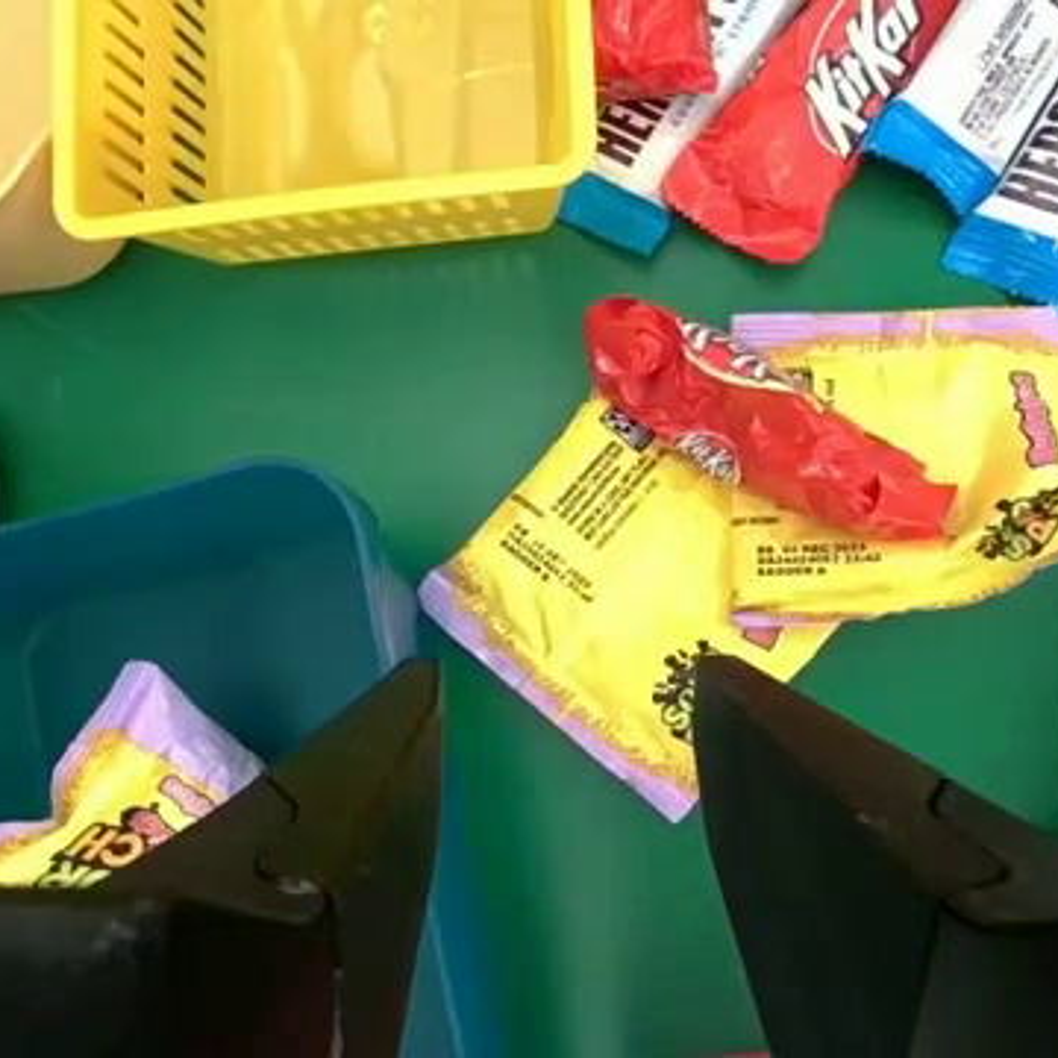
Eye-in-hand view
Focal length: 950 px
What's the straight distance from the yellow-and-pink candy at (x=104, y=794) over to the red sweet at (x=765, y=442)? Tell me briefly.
Straight line: 0.158 meters.
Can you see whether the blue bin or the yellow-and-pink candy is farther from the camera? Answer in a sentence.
The blue bin is the farther one.
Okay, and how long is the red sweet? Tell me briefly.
Probably 0.087 meters.
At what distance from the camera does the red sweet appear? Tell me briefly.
Looks like 0.200 meters.
